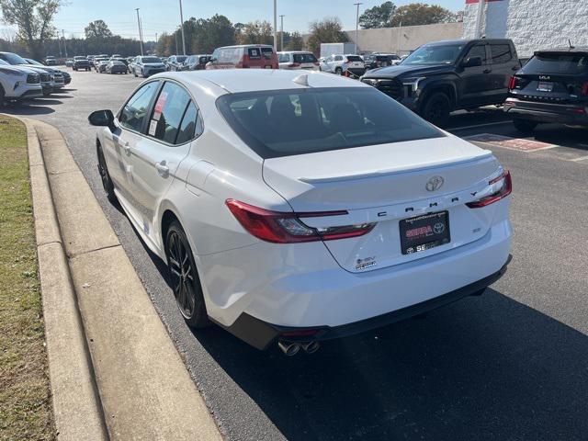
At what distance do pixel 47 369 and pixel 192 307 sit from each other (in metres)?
0.89

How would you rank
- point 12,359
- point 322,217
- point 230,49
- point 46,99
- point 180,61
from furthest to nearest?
1. point 180,61
2. point 230,49
3. point 46,99
4. point 12,359
5. point 322,217

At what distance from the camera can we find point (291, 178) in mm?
2404

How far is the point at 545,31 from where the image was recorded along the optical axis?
64.3 ft

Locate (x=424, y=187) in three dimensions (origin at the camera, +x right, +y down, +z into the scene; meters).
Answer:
(0.68, -0.17, 2.54)

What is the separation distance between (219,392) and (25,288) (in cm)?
190

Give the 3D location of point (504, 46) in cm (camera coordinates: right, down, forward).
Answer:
(540, -446, 1249)

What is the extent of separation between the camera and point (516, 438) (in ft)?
7.89

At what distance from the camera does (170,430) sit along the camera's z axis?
2.48 metres

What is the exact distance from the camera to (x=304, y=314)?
7.69 ft

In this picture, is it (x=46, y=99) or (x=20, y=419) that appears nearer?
(x=20, y=419)

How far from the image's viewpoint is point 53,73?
22.7 m

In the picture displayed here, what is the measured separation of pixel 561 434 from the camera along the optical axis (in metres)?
2.43

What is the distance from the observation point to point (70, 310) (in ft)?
11.0

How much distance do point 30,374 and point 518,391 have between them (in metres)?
2.74

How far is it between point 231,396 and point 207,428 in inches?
10.6

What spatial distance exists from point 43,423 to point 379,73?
10.2 meters

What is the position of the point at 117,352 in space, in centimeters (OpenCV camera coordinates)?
(-113, 84, 311)

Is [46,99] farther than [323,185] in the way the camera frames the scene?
Yes

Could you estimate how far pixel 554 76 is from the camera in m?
9.16

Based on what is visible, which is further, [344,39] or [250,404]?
[344,39]

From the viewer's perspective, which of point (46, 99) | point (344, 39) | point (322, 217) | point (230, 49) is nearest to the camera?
point (322, 217)

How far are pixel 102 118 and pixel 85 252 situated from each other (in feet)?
4.58
